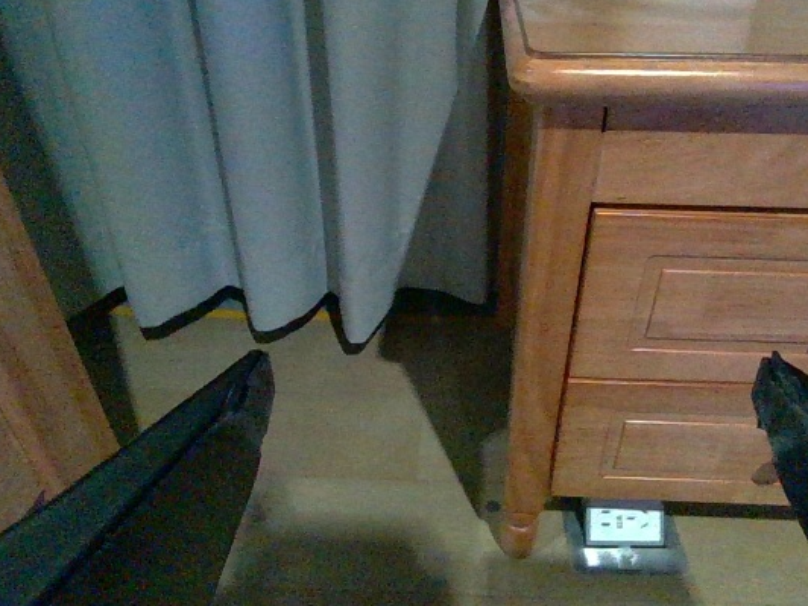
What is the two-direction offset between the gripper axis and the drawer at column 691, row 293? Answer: Right: 5.7 inches; down: 6.0 inches
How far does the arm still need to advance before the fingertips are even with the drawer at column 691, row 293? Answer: 9.9 inches
